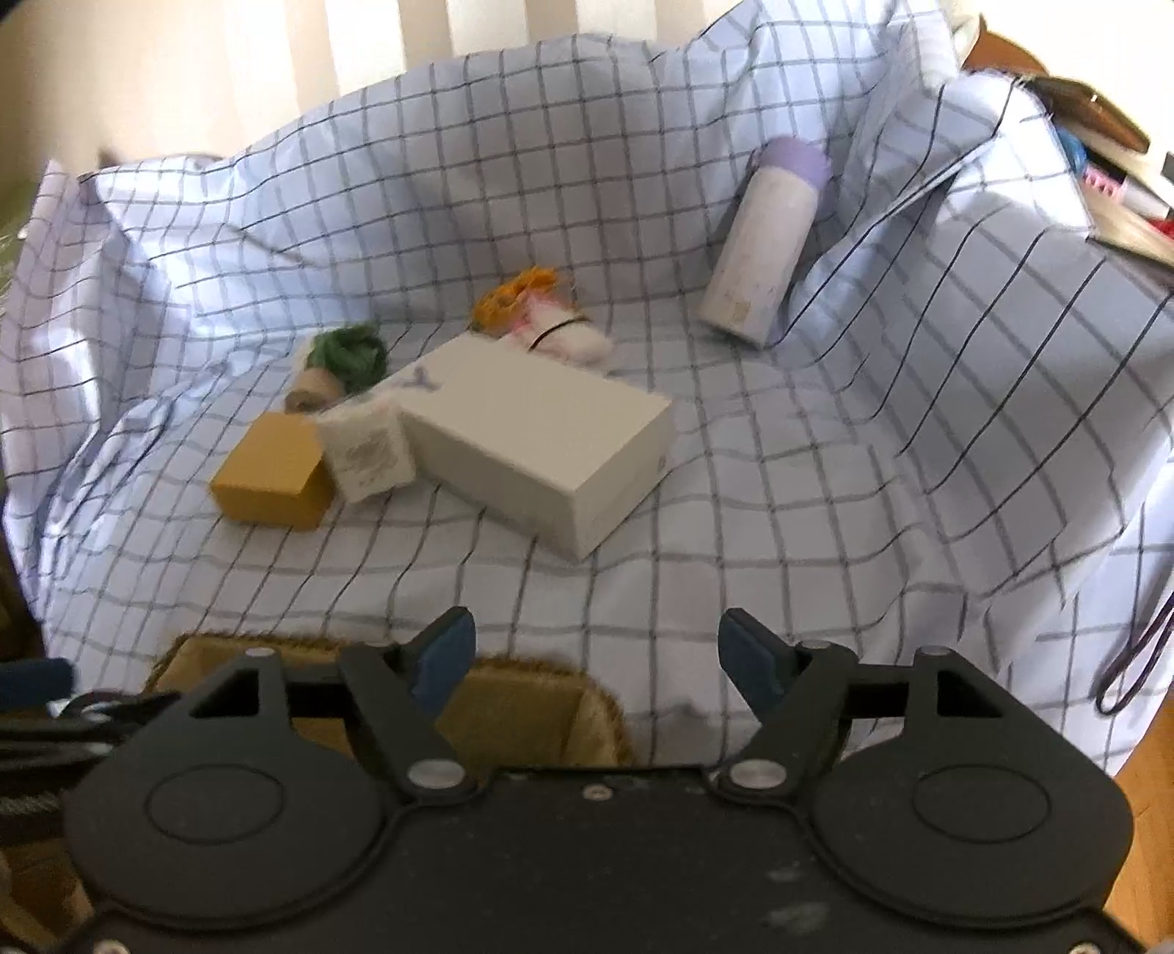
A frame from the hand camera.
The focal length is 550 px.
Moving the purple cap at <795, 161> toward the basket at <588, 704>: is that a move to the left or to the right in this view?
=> Left.
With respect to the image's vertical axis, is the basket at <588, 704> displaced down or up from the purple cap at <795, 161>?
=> Down.
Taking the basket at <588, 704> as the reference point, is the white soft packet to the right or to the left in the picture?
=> Left.
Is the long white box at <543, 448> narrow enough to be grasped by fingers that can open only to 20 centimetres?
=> Yep.
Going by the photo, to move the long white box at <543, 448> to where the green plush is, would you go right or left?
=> Left.
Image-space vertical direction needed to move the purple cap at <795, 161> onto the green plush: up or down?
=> Down.
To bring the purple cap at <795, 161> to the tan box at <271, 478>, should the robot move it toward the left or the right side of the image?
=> Left.
